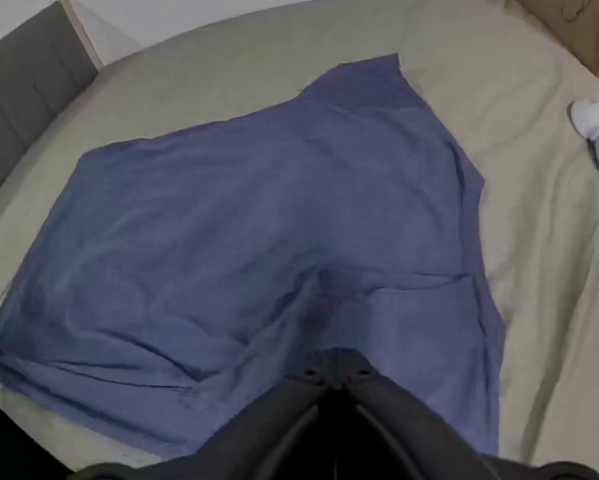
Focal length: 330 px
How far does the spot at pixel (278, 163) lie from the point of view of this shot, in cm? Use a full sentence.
From the lens, the spot at pixel (278, 163) is about 39.5cm away.
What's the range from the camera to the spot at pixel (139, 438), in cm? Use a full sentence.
The depth of the spot at pixel (139, 438) is 24.2cm.
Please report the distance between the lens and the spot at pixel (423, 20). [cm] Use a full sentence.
From where the picture was taken, the spot at pixel (423, 20) is about 58.0cm away.
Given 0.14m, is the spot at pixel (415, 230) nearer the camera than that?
no
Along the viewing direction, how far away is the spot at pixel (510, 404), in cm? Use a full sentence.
In camera coordinates, the spot at pixel (510, 404) has a depth of 19.2cm.
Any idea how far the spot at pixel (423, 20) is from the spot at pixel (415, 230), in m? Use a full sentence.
The actual distance between the spot at pixel (423, 20) and the spot at pixel (415, 230) is close to 0.563m.
